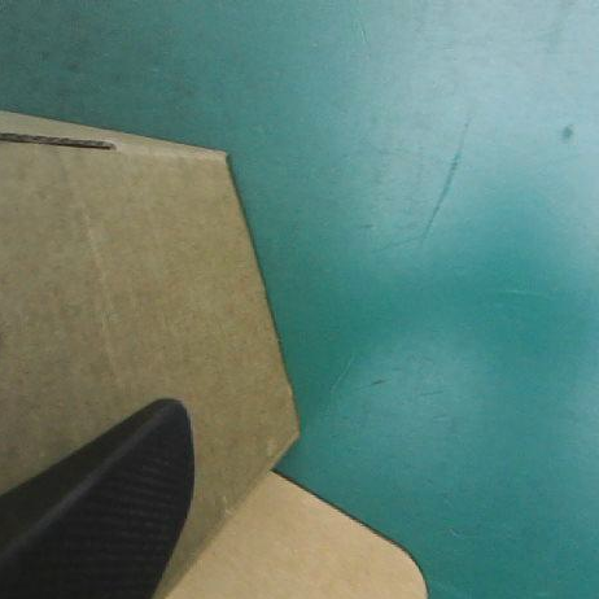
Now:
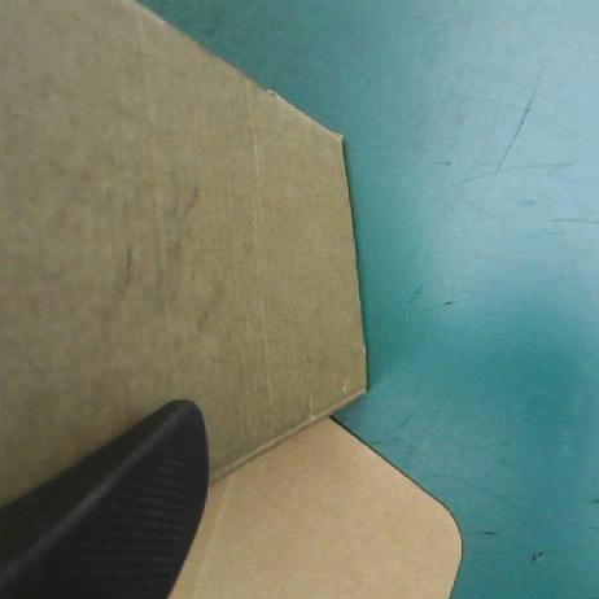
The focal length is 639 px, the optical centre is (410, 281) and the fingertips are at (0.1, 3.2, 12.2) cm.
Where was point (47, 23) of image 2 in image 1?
out of view
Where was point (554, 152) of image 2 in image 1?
[487, 214]
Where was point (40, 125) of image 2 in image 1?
out of view
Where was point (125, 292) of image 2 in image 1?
out of view
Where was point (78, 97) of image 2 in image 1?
out of view
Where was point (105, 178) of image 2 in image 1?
out of view
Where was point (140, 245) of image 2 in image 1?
out of view
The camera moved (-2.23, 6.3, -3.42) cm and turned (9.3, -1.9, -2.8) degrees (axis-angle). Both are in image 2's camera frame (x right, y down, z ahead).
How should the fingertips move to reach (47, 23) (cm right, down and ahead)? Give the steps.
In image 1: out of view, so can't triangulate
Estimated depth ≈ 10.5 cm
Right of the camera = (x - centre x) * depth / focal length = (47 - 410) * 10.5 / 639 = -6.0 cm
Down from the camera = (y - centre y) * depth / focal length = (23 - 281) * 10.5 / 639 = -4.2 cm
From the fingertips = (right, down, depth) - fingertips = (-6.0, -4.2, 10.5) - (0.1, 3.2, 12.2) = (-6.1, -7.4, -1.7) cm
Would the fingertips close on that exact spot? no
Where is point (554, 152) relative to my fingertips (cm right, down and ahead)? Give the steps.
In image 1: (487, 214)
Lens distortion: small
Without the rotation = (487, 214) rotated by (-9.3, 1.9, 2.8) degrees = (509, 322)
Shift in y = 322 - 152 = 170 px
Pixels from centre = 322 - 281 = 41 px
Depth = (focal length * move down - pixels from centre * move ahead) / shift = (639 * 6.3 - 41 * (-3.42)) / 170 = (4025.7 - (-140.22)) / 170 = 4165.92 / 170 = 24.5 cm
Right of the camera = (x - centre x) * depth / focal length = (554 - 410) * 24.5 / 639 = 5.5 cm
Down from the camera = (y - centre y) * depth / focal length = (152 - 281) * 24.5 / 639 = -4.9 cm
From the fingertips = (right, down, depth) - fingertips = (5.5, -4.9, 24.5) - (0.1, 3.2, 12.2) = (5.4, -8.1, 12.3) cm
Would the fingertips close on that exact spot? no
